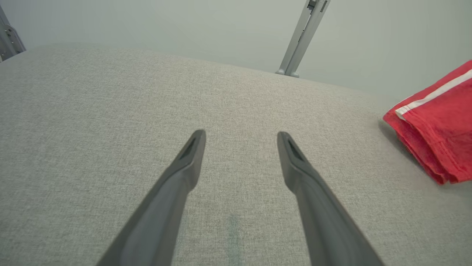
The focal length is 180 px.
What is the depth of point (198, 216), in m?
0.156
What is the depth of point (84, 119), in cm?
19.7
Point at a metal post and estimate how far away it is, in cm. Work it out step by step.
Location: (302, 36)
Edge pixels: (293, 32), (311, 40)
Size in the image = √((311 − 293)² + (40 − 32)²) = 20 px
Physical size ≈ 6.9 cm
Depth = focal length × physical size / size in the image = 180 × 6.9 / 20 = 62.1 cm
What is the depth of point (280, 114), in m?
0.275
